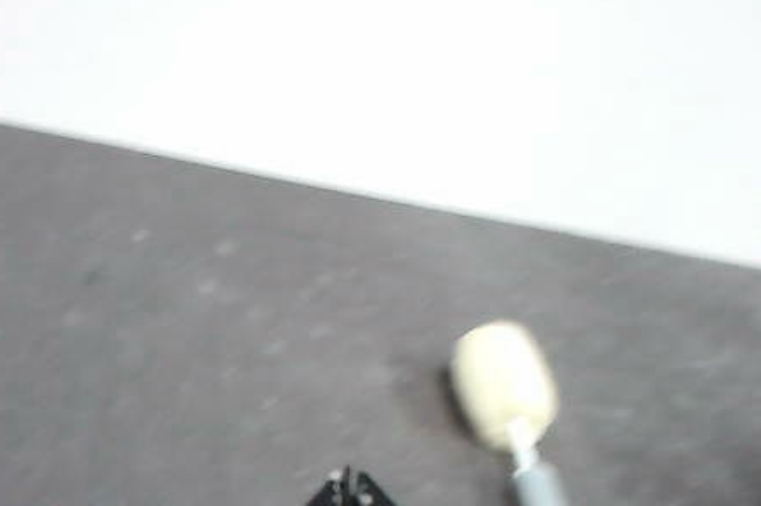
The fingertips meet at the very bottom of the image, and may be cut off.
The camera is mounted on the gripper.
Am I, at my fingertips, closer than 20 centimetres to the brush at (528, 446)? (yes/no)
no
